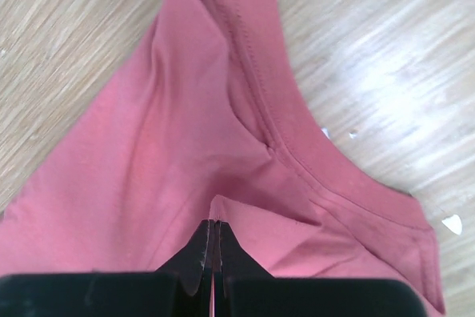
**Question:** For someone standing behind the camera and looking the same way, is the small white scrap located at (453, 222) to their right or left?
**Answer:** right

**Question:** Which edge of the photo, right or left, is the small white scrap located at (453, 222) nearer to?
**Answer:** right

